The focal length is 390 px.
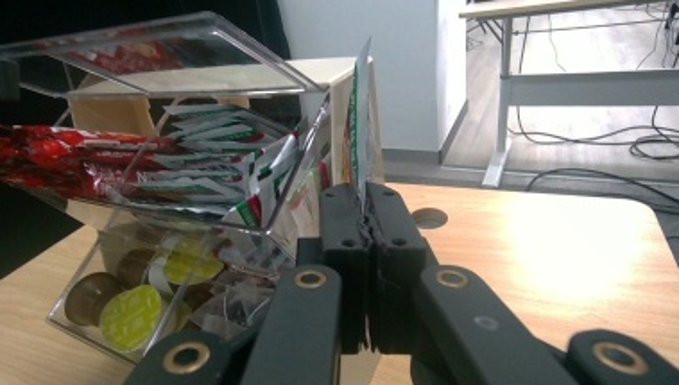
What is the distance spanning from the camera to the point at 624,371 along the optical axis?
5.0 cm

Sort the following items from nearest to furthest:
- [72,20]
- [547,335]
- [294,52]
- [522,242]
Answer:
[547,335]
[522,242]
[72,20]
[294,52]

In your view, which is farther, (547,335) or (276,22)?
(276,22)

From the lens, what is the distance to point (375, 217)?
9.4 centimetres

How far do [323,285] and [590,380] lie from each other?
40 mm

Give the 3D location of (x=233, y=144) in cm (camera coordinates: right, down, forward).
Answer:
(-7.3, -3.3, 26.5)

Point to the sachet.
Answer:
(359, 120)

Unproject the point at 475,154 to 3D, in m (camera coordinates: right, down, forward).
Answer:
(0.688, -0.191, 2.002)

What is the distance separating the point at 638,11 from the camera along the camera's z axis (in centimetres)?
305.4

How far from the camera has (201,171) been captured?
247mm

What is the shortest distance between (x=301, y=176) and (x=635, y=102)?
1.923 meters

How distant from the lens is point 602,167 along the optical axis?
175.6 cm

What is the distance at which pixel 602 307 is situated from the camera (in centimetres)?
36.5

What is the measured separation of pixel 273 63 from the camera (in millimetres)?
192

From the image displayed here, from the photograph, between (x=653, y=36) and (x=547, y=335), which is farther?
(x=653, y=36)

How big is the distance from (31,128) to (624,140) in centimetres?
231.9

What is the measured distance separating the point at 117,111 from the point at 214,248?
180 millimetres

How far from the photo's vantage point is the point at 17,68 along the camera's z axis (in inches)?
10.47
